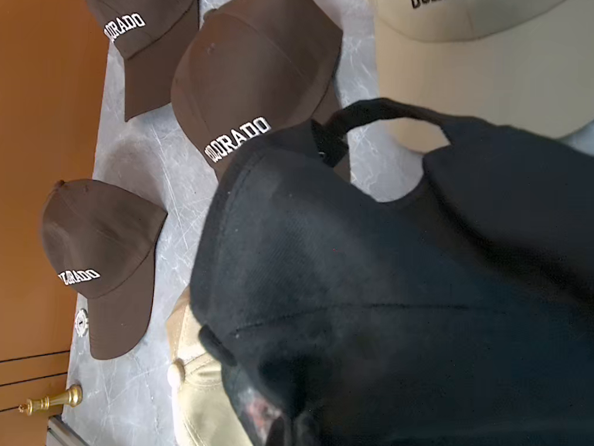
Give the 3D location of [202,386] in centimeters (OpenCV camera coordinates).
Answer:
(-6.7, 10.7, 28.0)

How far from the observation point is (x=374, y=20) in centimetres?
35.1

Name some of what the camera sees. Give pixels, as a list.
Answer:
- plain black fabric cap [503, 298]

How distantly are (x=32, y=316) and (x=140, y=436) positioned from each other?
28.7cm

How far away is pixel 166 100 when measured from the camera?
1.645 feet

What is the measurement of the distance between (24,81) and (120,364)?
43.0cm

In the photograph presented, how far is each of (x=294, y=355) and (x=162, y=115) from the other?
1.673ft

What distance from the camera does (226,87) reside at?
32.7 centimetres

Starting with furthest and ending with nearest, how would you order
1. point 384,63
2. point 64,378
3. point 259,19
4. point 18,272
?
point 64,378 > point 18,272 > point 384,63 > point 259,19

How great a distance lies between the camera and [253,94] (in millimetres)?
330

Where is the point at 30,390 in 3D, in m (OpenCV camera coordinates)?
(-0.439, 0.256, 0.647)

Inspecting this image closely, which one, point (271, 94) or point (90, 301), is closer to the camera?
point (271, 94)

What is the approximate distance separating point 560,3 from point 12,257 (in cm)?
73.3

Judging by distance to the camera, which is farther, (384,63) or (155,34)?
(155,34)

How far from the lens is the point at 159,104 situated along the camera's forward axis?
0.505 metres

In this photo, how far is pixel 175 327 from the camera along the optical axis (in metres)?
0.311

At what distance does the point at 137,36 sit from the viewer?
0.503 metres

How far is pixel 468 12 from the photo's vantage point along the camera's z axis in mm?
262
